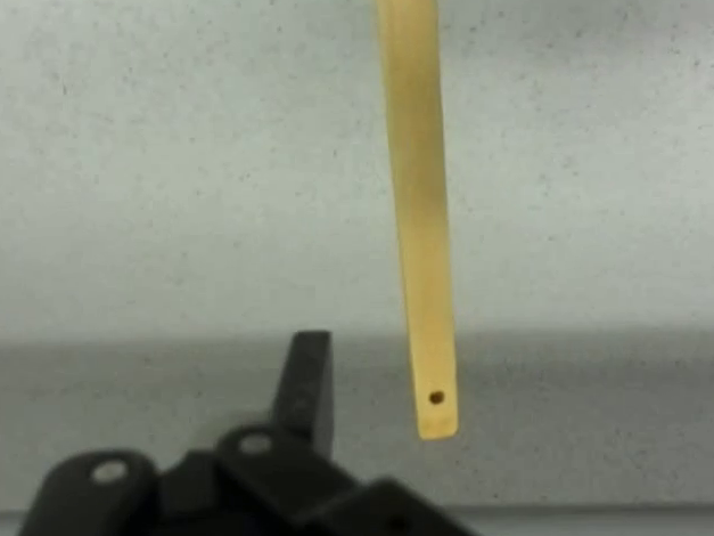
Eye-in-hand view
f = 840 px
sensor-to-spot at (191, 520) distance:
0.113m
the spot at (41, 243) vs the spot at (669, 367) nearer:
the spot at (41, 243)
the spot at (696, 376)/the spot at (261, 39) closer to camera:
the spot at (261, 39)
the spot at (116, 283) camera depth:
0.502m
